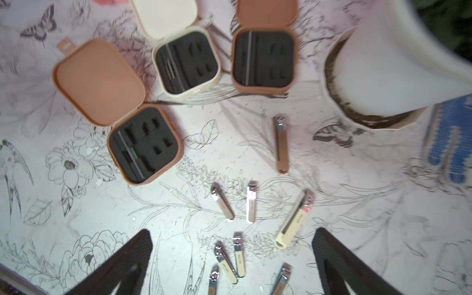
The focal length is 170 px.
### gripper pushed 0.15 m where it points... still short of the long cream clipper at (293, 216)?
No.

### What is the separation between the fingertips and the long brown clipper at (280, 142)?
0.196 m.

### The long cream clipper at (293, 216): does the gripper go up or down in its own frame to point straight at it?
Down.

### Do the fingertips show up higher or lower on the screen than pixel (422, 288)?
Higher.

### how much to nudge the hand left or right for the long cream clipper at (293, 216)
0.088 m right.

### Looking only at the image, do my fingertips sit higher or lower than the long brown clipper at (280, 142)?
Lower.

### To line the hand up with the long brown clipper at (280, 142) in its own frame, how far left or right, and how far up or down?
0.076 m right, then 0.030 m down.

